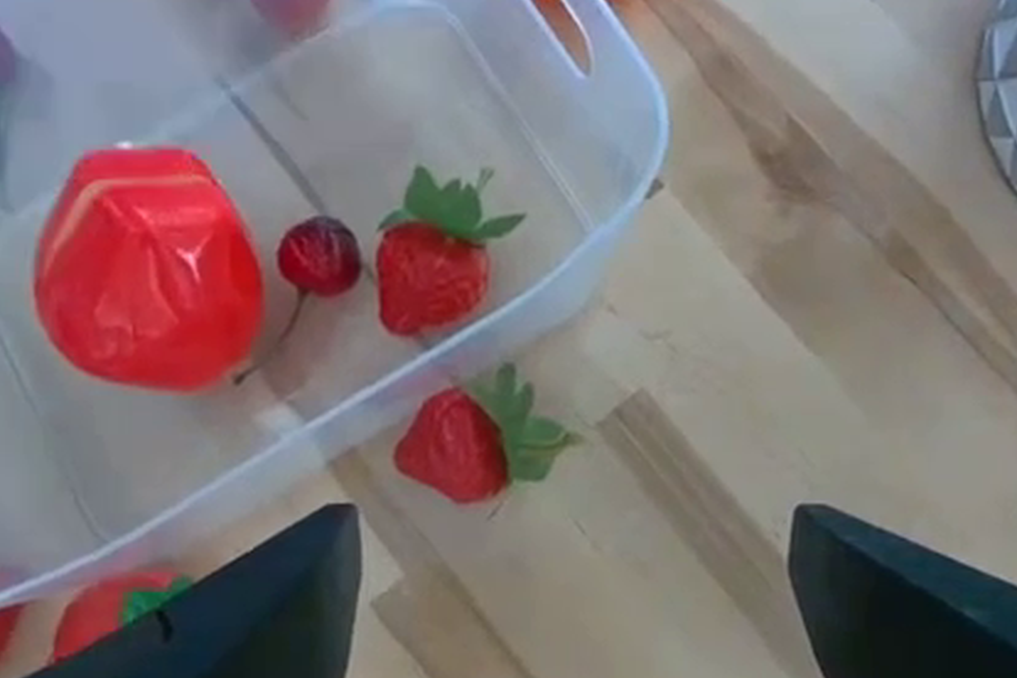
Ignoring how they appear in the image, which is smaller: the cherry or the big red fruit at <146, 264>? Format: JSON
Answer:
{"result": "cherry"}
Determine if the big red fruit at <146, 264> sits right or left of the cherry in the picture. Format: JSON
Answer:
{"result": "left"}
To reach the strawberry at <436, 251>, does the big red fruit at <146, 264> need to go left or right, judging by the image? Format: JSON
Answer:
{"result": "right"}
